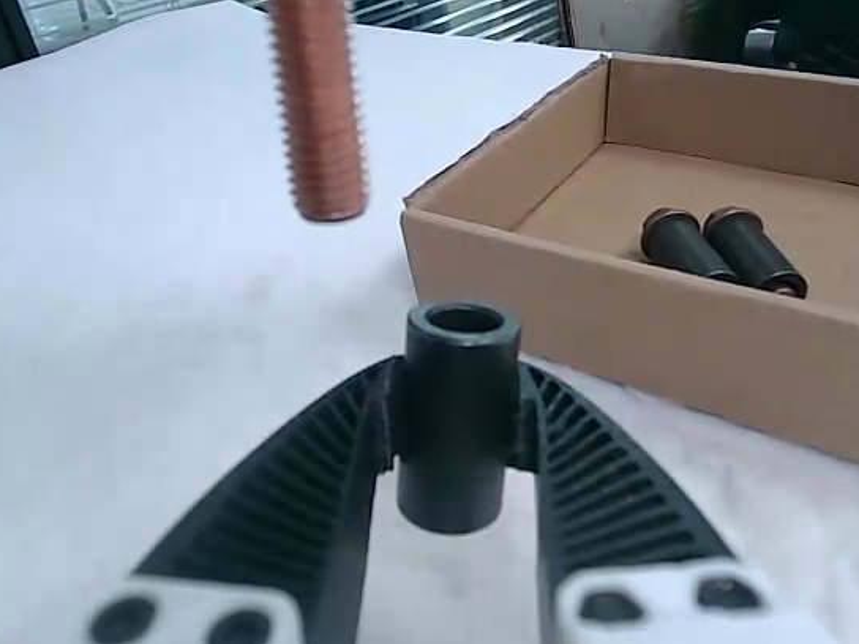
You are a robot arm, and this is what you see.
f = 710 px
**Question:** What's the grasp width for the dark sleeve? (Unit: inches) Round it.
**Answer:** 1 in

